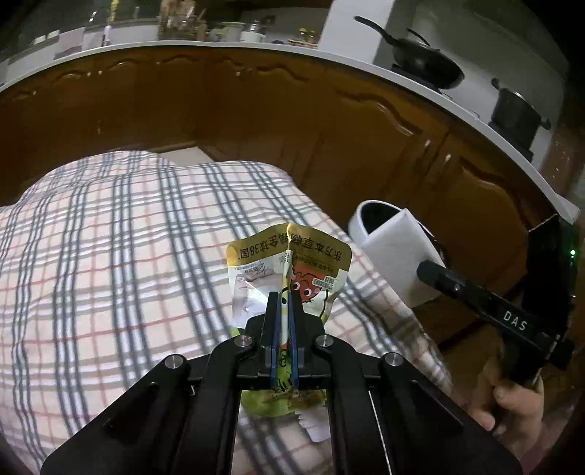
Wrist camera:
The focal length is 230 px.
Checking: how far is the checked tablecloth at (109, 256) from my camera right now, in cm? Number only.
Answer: 20.3
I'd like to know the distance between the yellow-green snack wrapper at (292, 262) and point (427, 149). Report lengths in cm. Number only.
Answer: 60.9
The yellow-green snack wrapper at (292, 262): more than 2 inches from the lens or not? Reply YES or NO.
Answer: YES.
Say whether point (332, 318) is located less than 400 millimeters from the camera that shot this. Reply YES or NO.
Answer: YES.
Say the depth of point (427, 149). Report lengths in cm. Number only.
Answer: 49.6
